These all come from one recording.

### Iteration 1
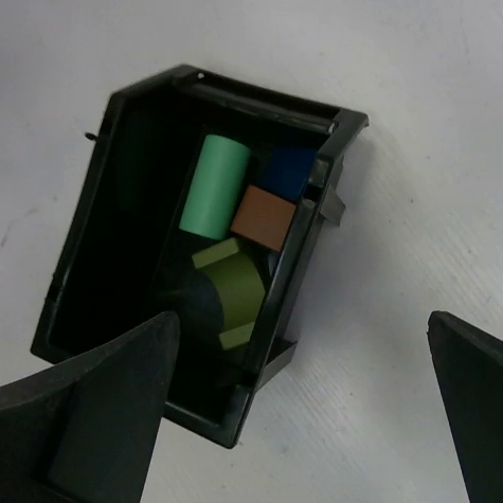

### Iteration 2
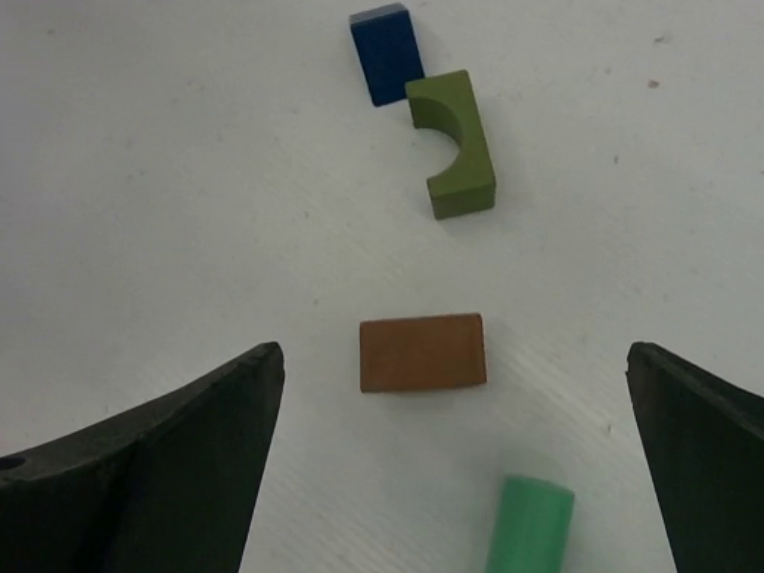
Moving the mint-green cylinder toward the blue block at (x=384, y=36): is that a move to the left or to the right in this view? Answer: Left
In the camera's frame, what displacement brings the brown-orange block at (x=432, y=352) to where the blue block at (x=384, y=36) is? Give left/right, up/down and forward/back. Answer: Left: 27 millimetres, then up: 149 millimetres, then forward: 46 millimetres
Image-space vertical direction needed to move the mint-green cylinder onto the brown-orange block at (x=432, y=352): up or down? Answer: Up
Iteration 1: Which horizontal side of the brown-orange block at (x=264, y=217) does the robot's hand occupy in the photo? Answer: Right
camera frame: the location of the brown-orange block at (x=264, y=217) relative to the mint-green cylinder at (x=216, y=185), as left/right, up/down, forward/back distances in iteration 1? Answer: Right: 29 millimetres, then down: 20 millimetres, then back: 6 millimetres
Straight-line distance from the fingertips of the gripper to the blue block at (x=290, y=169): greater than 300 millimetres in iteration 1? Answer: No
